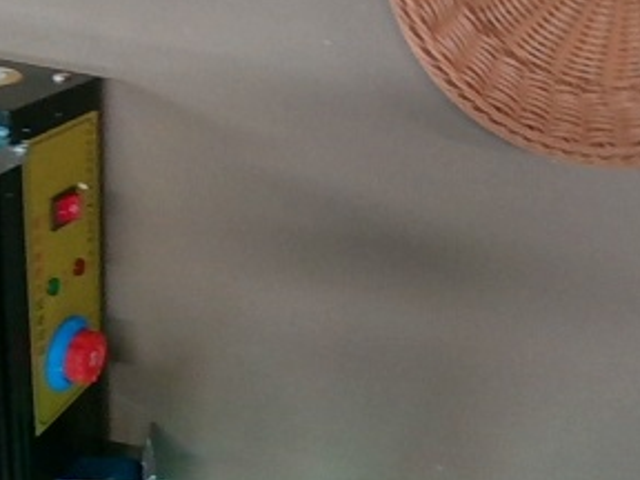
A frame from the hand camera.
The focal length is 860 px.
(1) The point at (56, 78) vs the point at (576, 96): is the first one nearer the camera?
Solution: No
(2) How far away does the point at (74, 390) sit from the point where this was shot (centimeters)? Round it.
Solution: 70 cm
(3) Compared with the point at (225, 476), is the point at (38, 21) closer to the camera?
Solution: Yes
